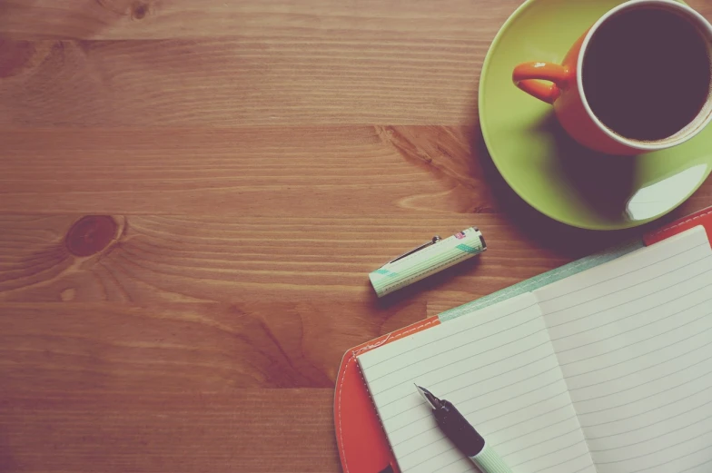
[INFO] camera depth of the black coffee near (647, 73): 0.31 m
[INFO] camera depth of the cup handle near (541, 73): 0.30 m
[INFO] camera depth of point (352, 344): 0.36 m
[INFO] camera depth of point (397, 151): 0.36 m
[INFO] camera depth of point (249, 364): 0.36 m
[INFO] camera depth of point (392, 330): 0.36 m
